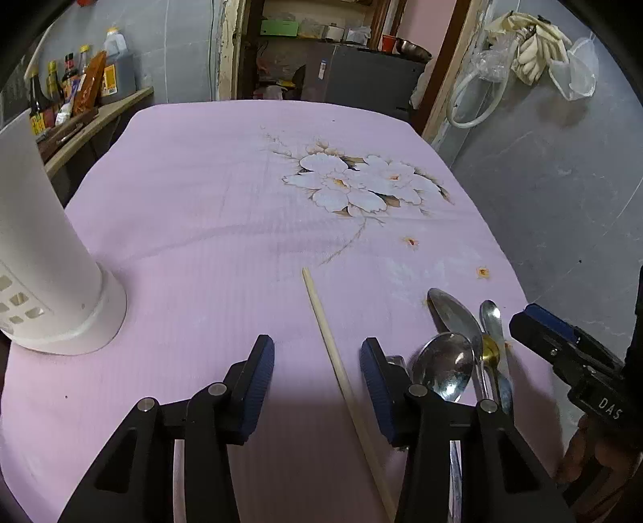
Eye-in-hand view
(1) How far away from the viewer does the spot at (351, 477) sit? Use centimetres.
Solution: The distance between the lens and the spot at (351, 477) is 9.0 cm.
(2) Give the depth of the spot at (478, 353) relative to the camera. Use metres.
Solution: Relative to the camera, the spot at (478, 353) sits at a depth of 0.130 m.
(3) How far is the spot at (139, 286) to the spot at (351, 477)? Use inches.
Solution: The spot at (139, 286) and the spot at (351, 477) sit about 6.4 in from each other.
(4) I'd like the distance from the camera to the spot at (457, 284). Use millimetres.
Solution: Relative to the camera, the spot at (457, 284) sits at a depth of 166 mm.
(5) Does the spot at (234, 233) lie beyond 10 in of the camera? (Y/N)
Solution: N.
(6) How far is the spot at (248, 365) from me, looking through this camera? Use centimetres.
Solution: From the viewpoint of this photo, the spot at (248, 365) is 9.3 cm away.
